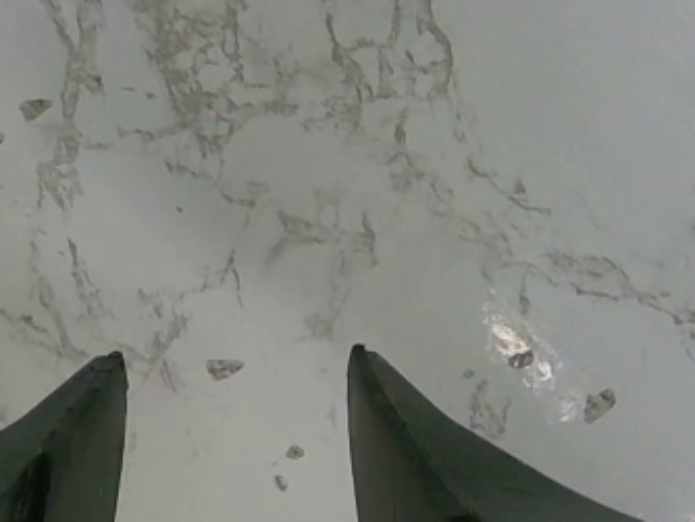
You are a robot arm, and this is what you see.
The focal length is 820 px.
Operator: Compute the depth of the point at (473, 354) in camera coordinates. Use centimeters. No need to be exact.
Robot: I'd say 23 centimeters.
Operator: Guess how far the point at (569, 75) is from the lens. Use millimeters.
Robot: It's about 205 millimeters away.
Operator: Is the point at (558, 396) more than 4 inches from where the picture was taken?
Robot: Yes.
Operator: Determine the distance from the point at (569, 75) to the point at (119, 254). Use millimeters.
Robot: It comes to 127 millimeters.
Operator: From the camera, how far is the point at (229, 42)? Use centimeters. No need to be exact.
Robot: The camera is 21 centimeters from the point at (229, 42).
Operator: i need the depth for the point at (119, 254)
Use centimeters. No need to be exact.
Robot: Around 23 centimeters.
